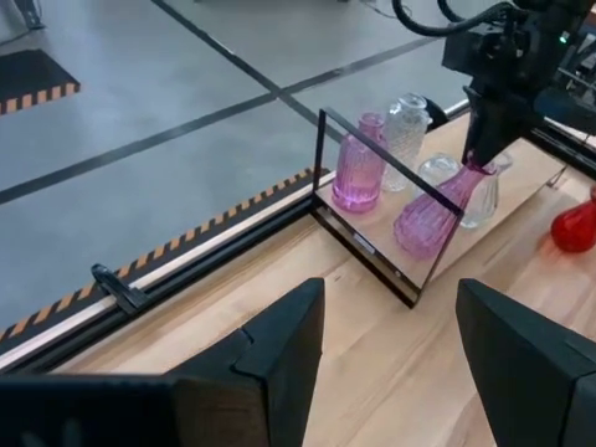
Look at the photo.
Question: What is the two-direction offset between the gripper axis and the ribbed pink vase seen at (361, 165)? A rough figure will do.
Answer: The gripper should go 1 cm to the left and 4 cm down.

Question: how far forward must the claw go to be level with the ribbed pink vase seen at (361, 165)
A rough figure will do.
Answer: Still 39 cm.

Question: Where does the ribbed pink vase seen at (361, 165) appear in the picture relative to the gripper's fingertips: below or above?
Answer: In the picture, the ribbed pink vase seen at (361, 165) is above the gripper's fingertips.

